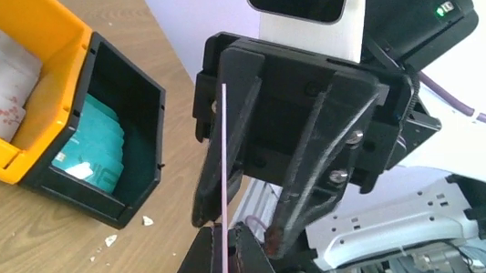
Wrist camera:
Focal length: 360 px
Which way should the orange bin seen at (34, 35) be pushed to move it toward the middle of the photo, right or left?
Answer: Right.
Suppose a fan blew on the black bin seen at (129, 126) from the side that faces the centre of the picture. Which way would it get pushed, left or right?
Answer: Left.
